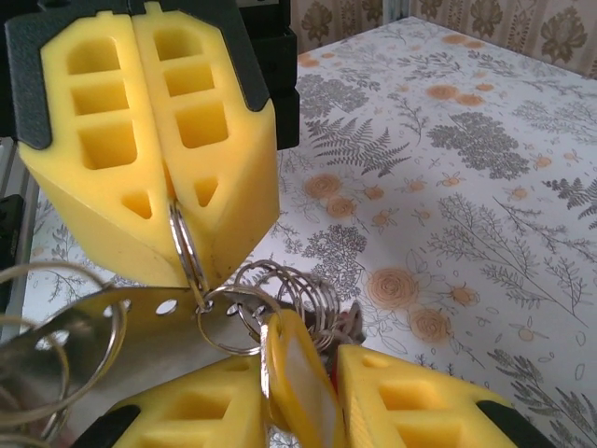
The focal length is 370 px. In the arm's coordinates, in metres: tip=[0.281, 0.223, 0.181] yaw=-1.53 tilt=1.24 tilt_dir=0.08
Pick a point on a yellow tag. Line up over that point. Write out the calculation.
Yellow tag: pixel (301, 391)
Spot straight below the gripper: (305, 362)
Error right in the image ≈ 0.001 m
Error up in the image ≈ -0.011 m
Image right, in the arm's axes = (cos(yaw), sin(yaw)) = (cos(-1.53), sin(-1.53)) = (0.041, -0.999)
Image up, in the arm's axes = (-sin(yaw), cos(yaw)) = (0.999, 0.041)
Move = error right × image right + error up × image up = 0.001 × (0.041, -0.999) + (-0.011) × (0.999, 0.041) = (-0.011, -0.001) m
New position = tip + move = (0.281, 0.223) + (-0.011, -0.001) = (0.270, 0.222) m
Distance to move = √((-0.011)² + (-0.001)²) = 0.011 m
Lined up before moving (within 0.02 m)? 0.011 < 0.02, so yes
